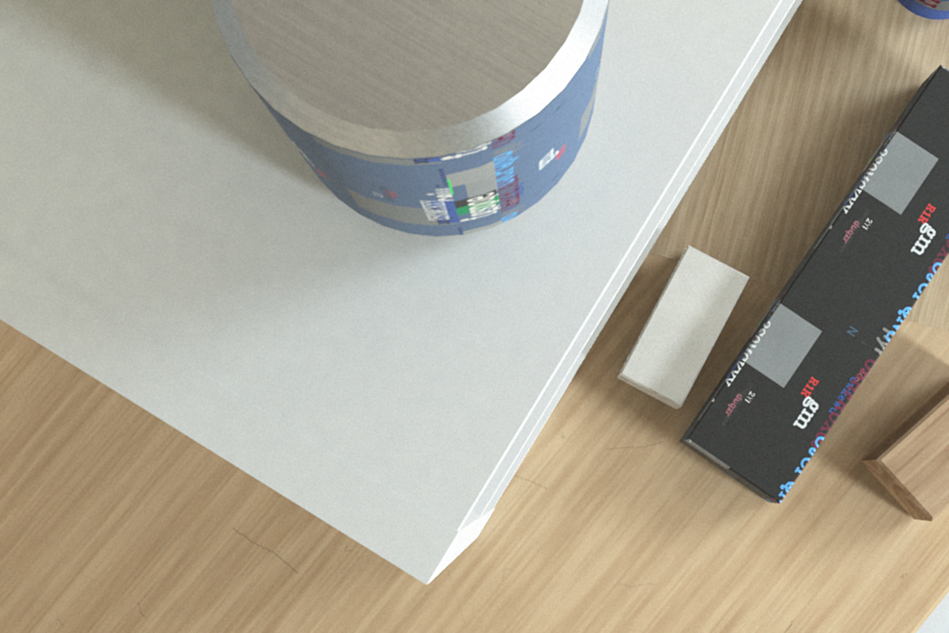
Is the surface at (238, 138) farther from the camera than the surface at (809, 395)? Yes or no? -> No
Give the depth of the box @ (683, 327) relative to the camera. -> Looks like 28.6 inches.
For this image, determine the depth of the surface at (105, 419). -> Looks like 29.8 inches.
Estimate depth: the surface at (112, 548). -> I'd say 29.6 inches.
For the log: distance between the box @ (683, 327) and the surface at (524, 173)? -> About 14.7 inches apart.
